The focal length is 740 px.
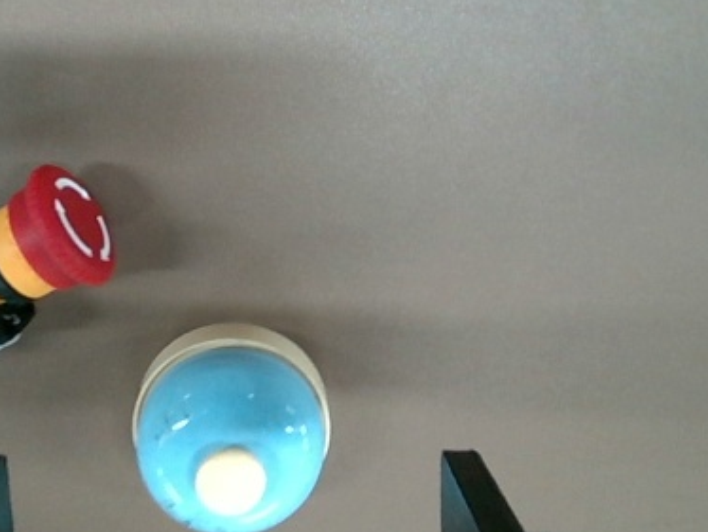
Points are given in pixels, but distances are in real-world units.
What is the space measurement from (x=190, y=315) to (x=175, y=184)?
4.4 centimetres

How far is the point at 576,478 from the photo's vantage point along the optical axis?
271 millimetres

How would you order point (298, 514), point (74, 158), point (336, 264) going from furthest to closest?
point (298, 514) > point (336, 264) > point (74, 158)

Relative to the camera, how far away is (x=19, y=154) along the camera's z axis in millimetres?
216

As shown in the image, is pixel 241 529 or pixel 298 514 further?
pixel 298 514

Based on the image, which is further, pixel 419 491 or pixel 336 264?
pixel 419 491

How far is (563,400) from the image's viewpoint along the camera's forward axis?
0.262 meters

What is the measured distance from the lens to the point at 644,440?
0.884 ft

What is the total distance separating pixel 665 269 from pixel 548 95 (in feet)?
0.232

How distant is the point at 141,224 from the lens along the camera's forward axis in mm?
228

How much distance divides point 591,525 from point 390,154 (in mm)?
153

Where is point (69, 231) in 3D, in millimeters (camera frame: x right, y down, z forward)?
(-79, -9, 196)

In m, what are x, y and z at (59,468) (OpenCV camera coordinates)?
(-0.102, 0.070, 0.249)

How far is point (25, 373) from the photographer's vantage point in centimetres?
23.8

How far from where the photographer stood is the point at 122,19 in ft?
0.683

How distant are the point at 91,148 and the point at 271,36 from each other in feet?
0.215

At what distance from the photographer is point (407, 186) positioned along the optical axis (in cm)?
23.3

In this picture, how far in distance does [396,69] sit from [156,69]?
73 millimetres

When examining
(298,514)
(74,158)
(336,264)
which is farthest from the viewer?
(298,514)

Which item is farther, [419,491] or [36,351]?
[419,491]

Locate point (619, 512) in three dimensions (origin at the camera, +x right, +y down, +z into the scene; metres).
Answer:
(0.092, 0.086, 0.277)

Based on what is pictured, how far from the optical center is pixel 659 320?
0.257m

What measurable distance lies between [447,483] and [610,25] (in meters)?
0.151
